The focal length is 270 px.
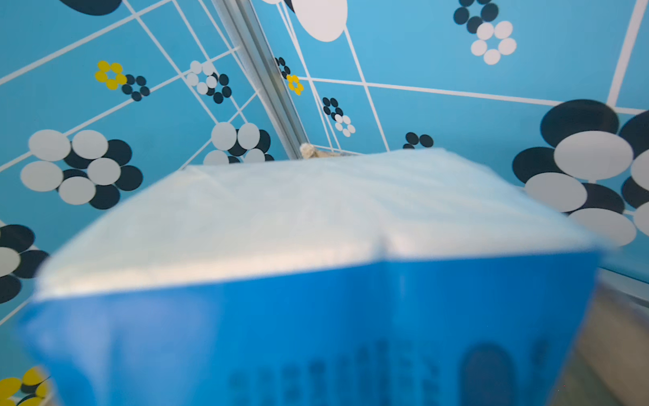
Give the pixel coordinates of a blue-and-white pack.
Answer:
[333, 331]

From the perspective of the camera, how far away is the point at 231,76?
45.4 cm

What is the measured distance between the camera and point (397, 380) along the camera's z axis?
62 mm

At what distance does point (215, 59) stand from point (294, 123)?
0.585 feet

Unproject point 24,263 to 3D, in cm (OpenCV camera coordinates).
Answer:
(-38.3, 7.1, 33.5)

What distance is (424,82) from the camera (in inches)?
12.83

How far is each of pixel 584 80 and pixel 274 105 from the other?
43.0 cm

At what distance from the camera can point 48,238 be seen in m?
0.344

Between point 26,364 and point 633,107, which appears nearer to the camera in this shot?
point 633,107

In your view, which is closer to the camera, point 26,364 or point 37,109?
point 37,109

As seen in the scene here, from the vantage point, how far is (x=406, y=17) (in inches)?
11.37

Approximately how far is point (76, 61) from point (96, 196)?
16.2 centimetres

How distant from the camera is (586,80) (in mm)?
237

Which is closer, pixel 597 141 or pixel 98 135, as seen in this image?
pixel 597 141

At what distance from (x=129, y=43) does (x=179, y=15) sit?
0.263 ft

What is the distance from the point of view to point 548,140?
0.947 ft

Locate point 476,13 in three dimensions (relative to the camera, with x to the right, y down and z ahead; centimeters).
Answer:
(14.3, -16.7, 25.1)

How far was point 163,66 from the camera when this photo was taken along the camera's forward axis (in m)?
0.377
